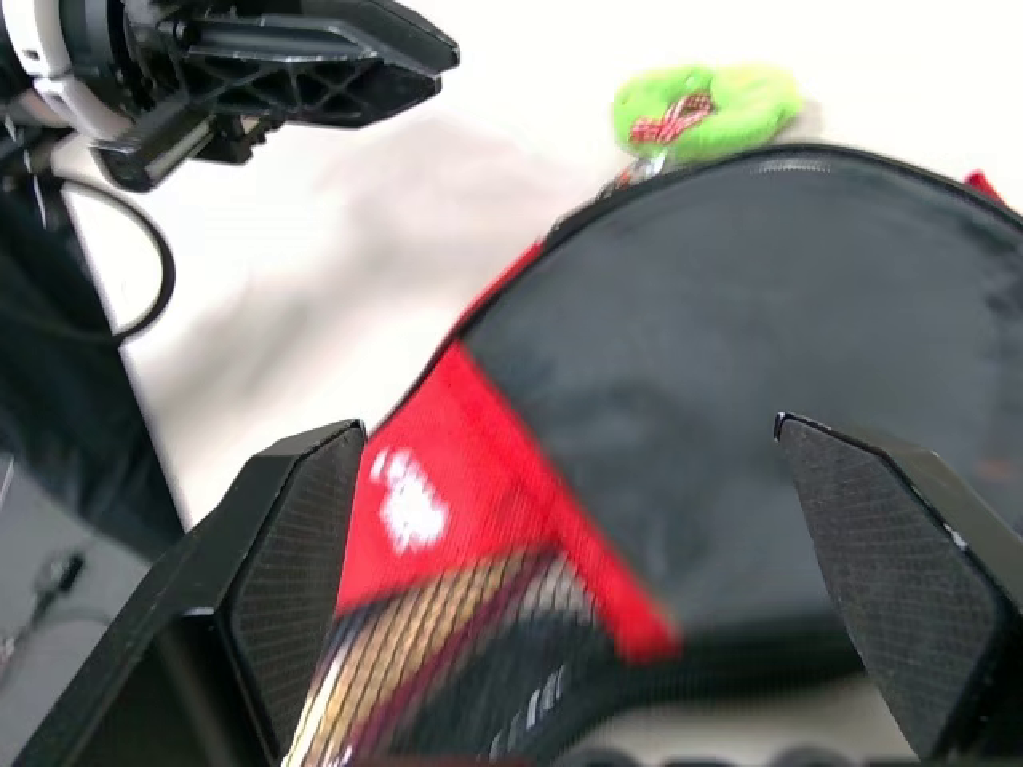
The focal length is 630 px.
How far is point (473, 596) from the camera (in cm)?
17.4
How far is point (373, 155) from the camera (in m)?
0.34
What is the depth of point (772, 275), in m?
0.21
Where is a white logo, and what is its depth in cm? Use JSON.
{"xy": [413, 512], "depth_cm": 19.1}
